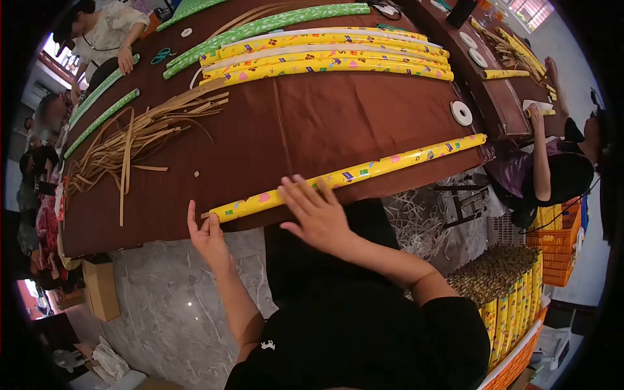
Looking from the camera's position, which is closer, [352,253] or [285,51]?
[352,253]

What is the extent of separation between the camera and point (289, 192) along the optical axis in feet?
1.132

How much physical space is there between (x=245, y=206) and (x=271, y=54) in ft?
1.205

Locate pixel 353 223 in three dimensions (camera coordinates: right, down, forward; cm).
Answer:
(11.9, 7.8, 55.6)

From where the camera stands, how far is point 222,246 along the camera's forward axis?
32.2 cm

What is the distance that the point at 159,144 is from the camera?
0.377 m

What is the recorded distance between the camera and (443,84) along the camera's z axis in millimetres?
418

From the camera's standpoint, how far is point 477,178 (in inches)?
30.60

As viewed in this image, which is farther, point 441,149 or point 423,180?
point 423,180

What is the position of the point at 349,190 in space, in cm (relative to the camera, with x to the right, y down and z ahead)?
(7.2, -1.0, 38.0)

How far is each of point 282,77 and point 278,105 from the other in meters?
0.084

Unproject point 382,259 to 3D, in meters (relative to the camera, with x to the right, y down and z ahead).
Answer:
(0.125, 0.112, 0.324)

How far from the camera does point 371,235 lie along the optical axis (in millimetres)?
561

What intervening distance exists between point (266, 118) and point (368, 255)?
0.342m

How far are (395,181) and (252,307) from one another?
39.8 centimetres

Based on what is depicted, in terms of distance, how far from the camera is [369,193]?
0.399 m

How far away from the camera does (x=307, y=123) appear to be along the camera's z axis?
15.73 inches

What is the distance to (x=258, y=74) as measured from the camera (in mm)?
387

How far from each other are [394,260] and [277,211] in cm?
25.9

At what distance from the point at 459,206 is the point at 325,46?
1.151 m
